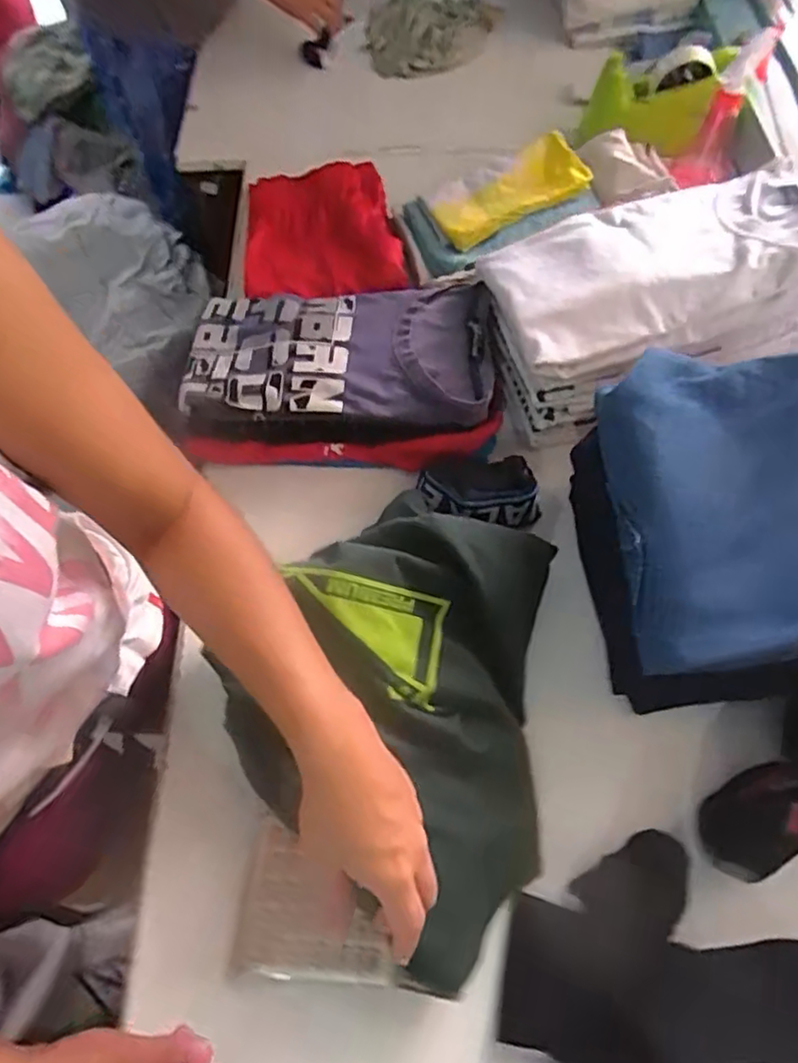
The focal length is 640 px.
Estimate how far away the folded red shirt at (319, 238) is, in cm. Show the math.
Opposite edges: (243, 280), (416, 280)
Physical size ≈ 21.4 cm
Apparent size = 416 - 243 = 173 px
Depth = focal length · physical size / apparent size = 640 · 21.4 / 173 = 79.2 cm
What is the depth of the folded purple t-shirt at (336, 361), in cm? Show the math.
Opposite edges: (179, 387), (495, 369)
Physical size ≈ 33.2 cm
Apparent size = √((495 - 179)² + (387 - 369)²) = 317 px
Depth = focal length · physical size / apparent size = 640 · 33.2 / 317 = 67.0 cm
